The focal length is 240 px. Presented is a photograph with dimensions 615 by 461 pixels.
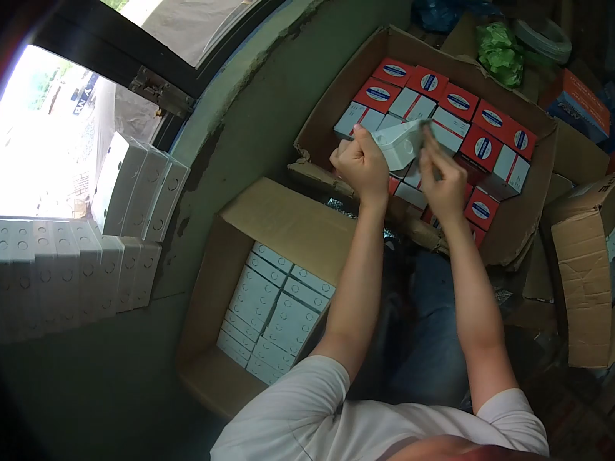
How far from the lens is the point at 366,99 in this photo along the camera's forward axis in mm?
653

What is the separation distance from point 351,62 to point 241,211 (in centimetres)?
48.4

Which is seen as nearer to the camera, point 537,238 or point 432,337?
point 432,337

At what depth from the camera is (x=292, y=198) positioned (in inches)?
18.71

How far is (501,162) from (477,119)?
157mm

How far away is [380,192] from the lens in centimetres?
31.9

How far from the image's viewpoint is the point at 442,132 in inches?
22.66

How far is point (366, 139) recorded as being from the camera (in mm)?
293

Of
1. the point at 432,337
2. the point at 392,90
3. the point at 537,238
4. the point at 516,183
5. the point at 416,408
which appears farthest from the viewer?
the point at 392,90

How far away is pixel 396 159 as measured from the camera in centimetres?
29.2

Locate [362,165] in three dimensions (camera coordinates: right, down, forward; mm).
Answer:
(73, -88, 304)

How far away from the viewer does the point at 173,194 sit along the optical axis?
32.8 cm

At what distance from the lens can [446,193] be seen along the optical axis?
0.287 meters

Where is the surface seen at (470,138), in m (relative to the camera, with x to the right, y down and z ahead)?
(0.480, -0.287, 0.547)

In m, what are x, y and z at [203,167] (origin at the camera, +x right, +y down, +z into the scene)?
(-0.180, -0.108, 0.367)

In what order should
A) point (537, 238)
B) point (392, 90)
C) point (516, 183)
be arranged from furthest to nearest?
1. point (392, 90)
2. point (516, 183)
3. point (537, 238)

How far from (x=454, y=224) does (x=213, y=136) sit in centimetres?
40.3

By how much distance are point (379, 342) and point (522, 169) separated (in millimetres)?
673

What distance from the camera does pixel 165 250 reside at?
0.372 metres

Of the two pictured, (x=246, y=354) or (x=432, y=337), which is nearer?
(x=432, y=337)

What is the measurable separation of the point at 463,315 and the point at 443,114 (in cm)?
60.0

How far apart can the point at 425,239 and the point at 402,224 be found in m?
0.065

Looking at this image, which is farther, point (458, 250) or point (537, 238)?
point (537, 238)
